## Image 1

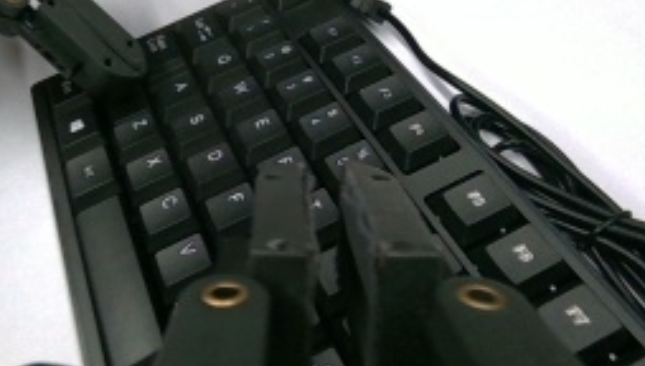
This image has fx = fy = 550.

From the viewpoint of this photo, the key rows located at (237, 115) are 18.7 centimetres away.
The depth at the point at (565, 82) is 20.9 centimetres.
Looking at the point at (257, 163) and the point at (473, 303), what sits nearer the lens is the point at (473, 303).
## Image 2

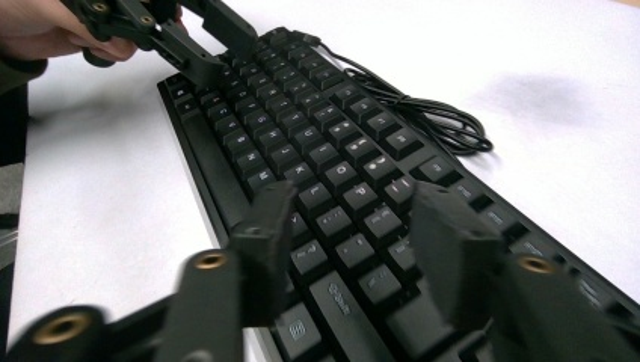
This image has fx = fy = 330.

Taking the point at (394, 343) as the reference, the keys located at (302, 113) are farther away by 10.0 centimetres.
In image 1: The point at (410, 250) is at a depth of 7.5 centimetres.
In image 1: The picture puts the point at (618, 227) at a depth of 15.8 centimetres.
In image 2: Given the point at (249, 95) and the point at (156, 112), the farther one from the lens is the point at (156, 112).
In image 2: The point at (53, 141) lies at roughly 28.5 centimetres from the camera.
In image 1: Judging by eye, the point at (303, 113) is 18.7 centimetres from the camera.
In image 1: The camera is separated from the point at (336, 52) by 20.1 centimetres.
